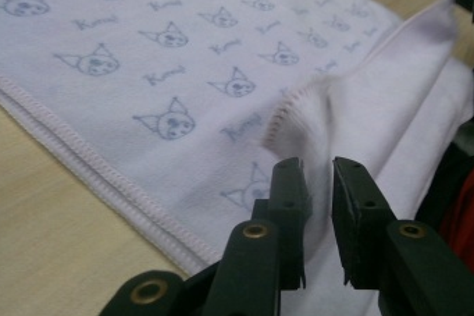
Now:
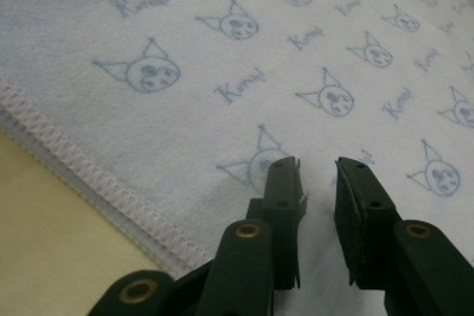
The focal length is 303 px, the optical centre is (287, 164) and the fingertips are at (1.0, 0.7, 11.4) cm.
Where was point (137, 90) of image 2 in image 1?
[86, 74]
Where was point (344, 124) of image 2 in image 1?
[240, 101]
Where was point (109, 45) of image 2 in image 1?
[67, 45]
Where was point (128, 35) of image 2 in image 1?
[83, 40]
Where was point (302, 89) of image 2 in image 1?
[213, 80]
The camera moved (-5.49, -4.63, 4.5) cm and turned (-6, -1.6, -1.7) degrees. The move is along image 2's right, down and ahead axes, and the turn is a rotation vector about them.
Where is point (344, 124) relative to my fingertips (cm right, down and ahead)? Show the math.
In image 1: (240, 101)
Lens distortion: small
Without the rotation = (240, 101) rotated by (6, 1.6, 1.7) degrees = (250, 66)
Parallax in x = 250 - 344 = -94 px
Pixels from centre = 250 - 287 = -37 px
Depth = (focal length × move right - pixels from centre × move ahead) / parallax = (303 × (-5.49) - (-37) × 4.5) / (-94) = (-1663.47 - (-166.5)) / (-94) = -1496.97 / (-94) = 15.9 cm
Right of the camera = (x - centre x) × depth / focal length = (344 - 287) × 15.9 / 303 = 3.0 cm
Down from the camera = (y - centre y) × depth / focal length = (124 - 164) × 15.9 / 303 = -2.1 cm
Offset = (right, down, depth) - fingertips = (3.0, -2.1, 15.9) - (1.0, 0.7, 11.4) = (2.0, -2.8, 4.5) cm
Would the fingertips close on that exact spot? no
